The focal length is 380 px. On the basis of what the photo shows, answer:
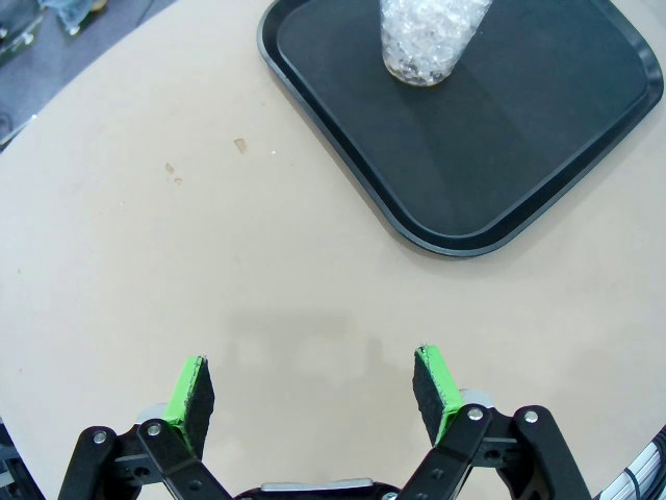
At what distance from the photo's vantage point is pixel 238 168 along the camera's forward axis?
10.40 inches

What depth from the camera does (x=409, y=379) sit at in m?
0.24

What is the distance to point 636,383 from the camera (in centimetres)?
21.8

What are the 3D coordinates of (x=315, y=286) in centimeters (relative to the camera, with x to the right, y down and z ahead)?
(-0.6, 1.9, 25.0)

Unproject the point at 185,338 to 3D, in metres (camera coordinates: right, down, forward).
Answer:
(-0.099, 0.057, 0.253)

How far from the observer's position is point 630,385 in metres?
0.22

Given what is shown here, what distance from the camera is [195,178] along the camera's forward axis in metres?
0.27

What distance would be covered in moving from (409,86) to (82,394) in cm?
35.5

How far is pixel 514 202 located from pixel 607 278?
0.10m

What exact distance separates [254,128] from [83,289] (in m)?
0.19

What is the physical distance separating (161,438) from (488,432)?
0.294 ft

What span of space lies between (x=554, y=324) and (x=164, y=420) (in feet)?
0.82

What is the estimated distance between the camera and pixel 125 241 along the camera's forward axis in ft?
0.87

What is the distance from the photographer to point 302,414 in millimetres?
240

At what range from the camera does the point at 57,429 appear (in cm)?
25.2

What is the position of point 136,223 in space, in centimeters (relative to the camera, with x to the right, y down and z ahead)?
(-14.5, -2.7, 26.6)

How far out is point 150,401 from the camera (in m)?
0.25

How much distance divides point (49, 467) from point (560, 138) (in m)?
0.53
